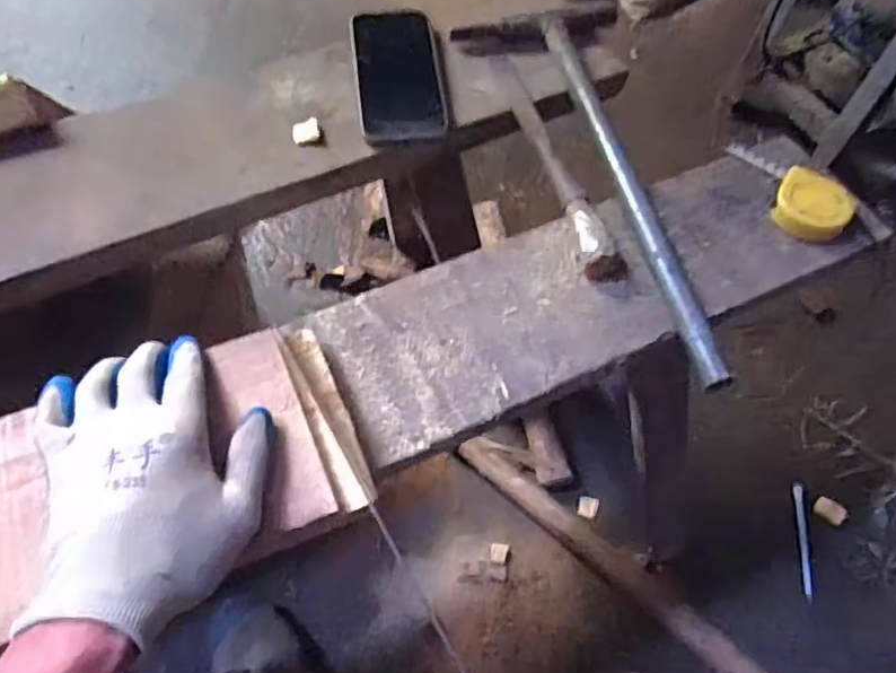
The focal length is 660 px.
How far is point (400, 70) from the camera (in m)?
0.586
